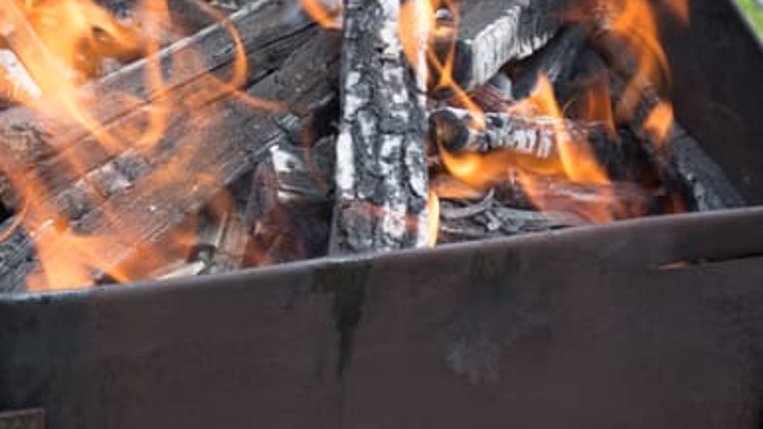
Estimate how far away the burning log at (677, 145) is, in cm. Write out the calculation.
Edges: (591, 39), (726, 208)
Physical span ≈ 12.1 cm
Span in the image = sqrt((726 - 591)^2 + (208 - 39)^2) = 216 px
Focal length ≈ 3080 px
Distance from the camera = focal length * physical span / span in the image = 3080 * 12.1 / 216 = 172.5 cm
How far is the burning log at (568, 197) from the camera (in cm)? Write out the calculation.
Edges: (496, 196), (663, 204)
Physical span ≈ 9.0 cm
Span in the image = sqrt((663 - 496)^2 + (204 - 196)^2) = 167 px
Distance from the camera = focal length * physical span / span in the image = 3080 * 9.0 / 167 = 166.0 cm
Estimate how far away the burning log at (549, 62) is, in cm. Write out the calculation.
Edges: (515, 99), (587, 32)
Physical span ≈ 5.7 cm
Span in the image = sqrt((587 - 515)^2 + (99 - 32)^2) = 98 px
Distance from the camera = focal length * physical span / span in the image = 3080 * 5.7 / 98 = 179.1 cm
